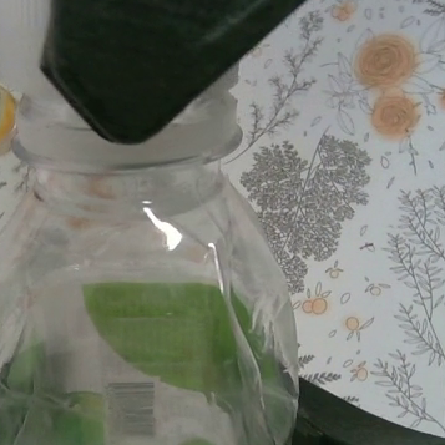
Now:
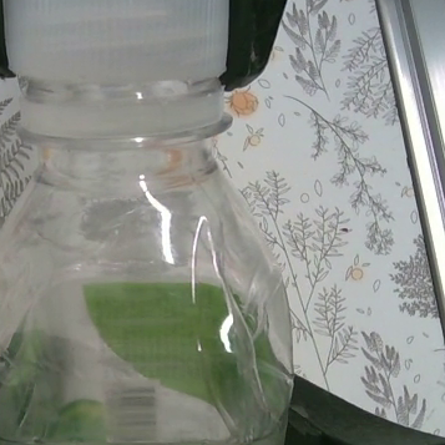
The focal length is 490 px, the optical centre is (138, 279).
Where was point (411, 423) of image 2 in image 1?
out of view
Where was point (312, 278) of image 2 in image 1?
out of view
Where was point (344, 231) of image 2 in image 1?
out of view
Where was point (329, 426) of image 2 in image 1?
on the gripper
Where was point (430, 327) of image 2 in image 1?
out of view
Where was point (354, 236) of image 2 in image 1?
out of view
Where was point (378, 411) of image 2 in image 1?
out of view
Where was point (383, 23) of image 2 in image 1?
out of view
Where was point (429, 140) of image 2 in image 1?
out of view
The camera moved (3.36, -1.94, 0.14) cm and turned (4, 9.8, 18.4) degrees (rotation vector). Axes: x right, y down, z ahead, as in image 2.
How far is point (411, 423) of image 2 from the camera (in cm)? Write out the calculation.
In image 1: out of view, so can't triangulate
Estimated depth ≈ 31.1 cm
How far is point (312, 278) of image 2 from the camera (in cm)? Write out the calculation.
In image 1: out of view, so can't triangulate
Estimated depth ≈ 33.4 cm
